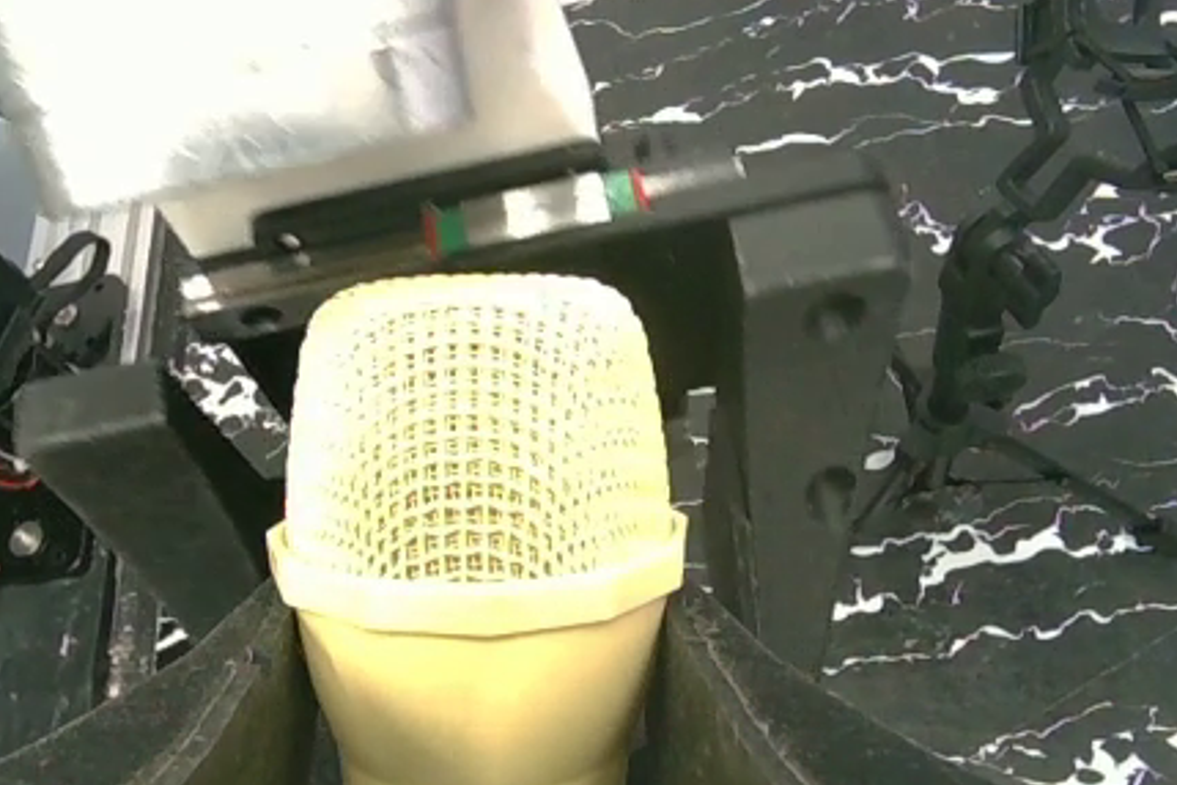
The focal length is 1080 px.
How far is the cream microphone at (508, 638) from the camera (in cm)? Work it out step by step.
Real size ≈ 4.0 cm
Edge pixels: (313, 680), (662, 606)
Size in the image = sqrt((662 - 313)^2 + (680 - 606)^2) = 357 px
Distance from the camera = focal length * real size / size in the image = 1080 * 4.0 / 357 = 12.1 cm
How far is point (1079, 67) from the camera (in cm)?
27.9
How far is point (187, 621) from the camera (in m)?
0.171
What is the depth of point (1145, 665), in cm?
43.5
